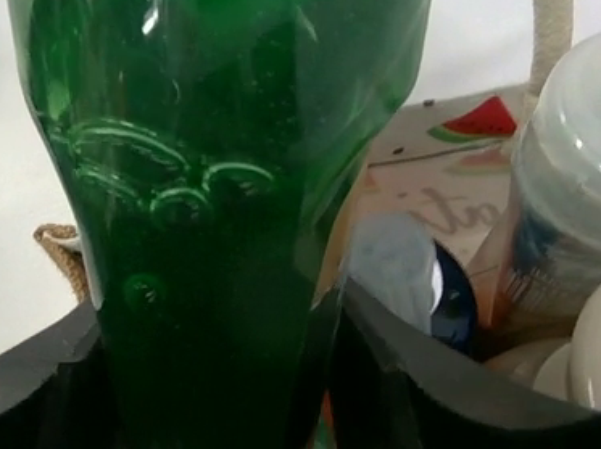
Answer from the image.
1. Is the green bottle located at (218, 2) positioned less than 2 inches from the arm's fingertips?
nope
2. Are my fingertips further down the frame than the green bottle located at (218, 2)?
yep
